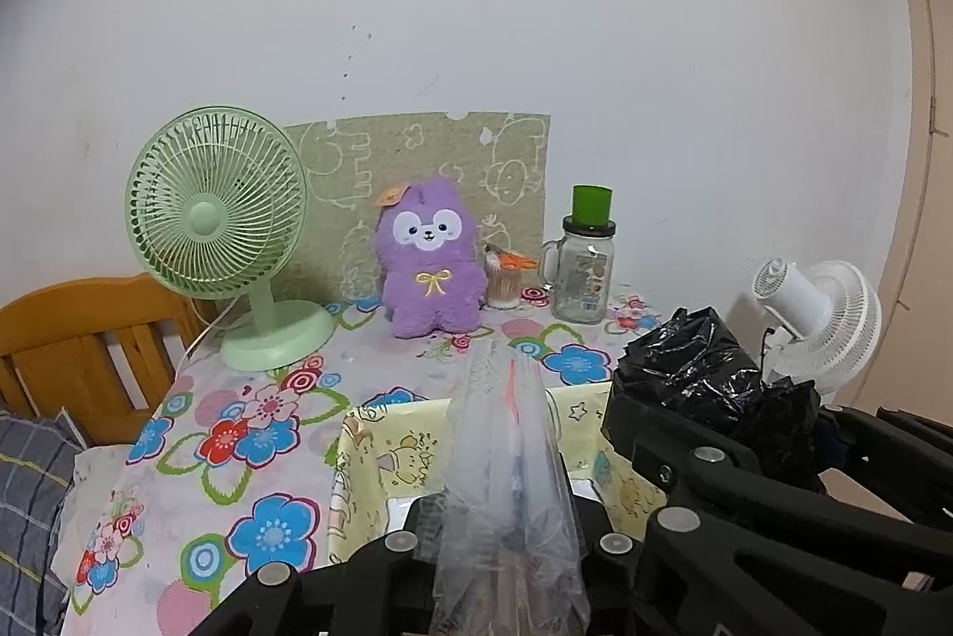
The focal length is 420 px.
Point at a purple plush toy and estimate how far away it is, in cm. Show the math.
Location: (424, 239)
Edge pixels: (382, 265), (474, 250)
Size in pixels = sqrt((474 - 382)**2 + (265 - 250)**2) = 93 px
Actual size ~ 12.3 cm
Distance = focal length * actual size / size in pixels = 420 * 12.3 / 93 = 55.5 cm
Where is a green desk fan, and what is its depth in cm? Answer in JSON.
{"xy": [218, 187], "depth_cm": 30.9}
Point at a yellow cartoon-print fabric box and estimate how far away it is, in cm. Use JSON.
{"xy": [387, 454], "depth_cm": 27.8}
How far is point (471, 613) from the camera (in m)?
0.070
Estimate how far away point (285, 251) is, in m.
0.402
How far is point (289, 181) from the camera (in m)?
0.355
